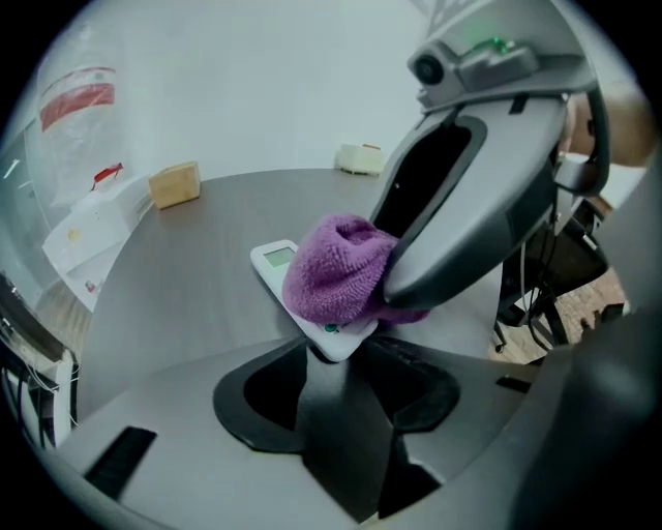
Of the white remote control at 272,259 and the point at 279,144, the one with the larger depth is the point at 279,144.
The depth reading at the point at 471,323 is 126 millimeters.
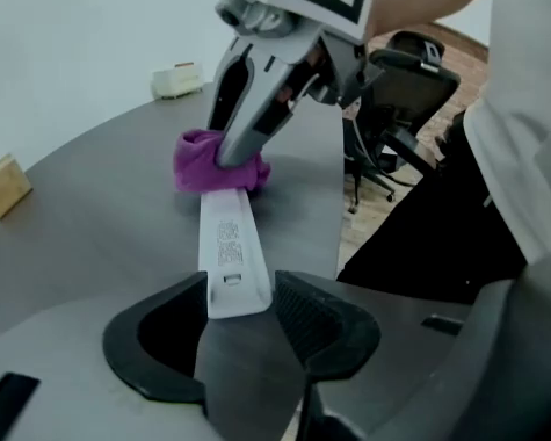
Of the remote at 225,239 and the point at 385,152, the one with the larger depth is the point at 385,152.
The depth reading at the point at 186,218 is 165 millimeters.
